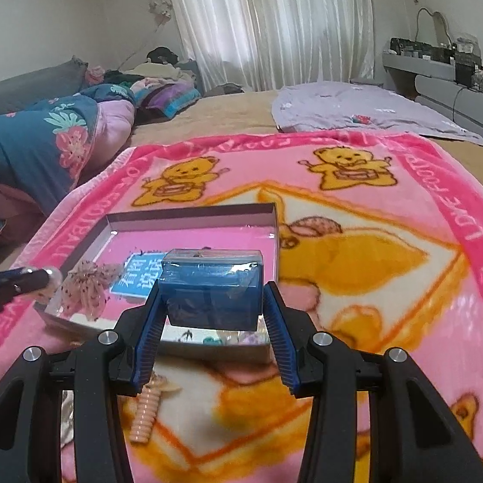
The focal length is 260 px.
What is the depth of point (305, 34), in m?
1.99
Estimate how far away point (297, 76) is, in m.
2.27
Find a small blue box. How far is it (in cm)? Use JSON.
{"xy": [208, 288], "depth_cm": 9.9}
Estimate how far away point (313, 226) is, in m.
0.37
